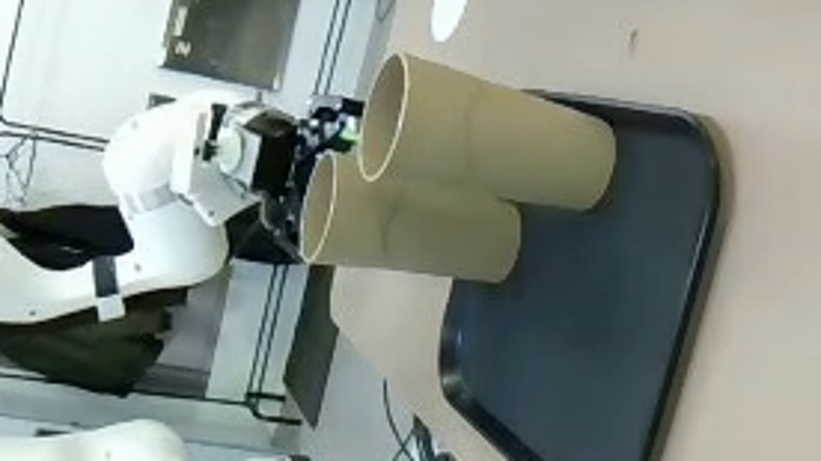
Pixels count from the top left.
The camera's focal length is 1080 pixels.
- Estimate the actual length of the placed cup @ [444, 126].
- 171 millimeters.
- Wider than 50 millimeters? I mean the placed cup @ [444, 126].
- Yes.
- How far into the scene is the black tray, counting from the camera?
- 746 millimeters.
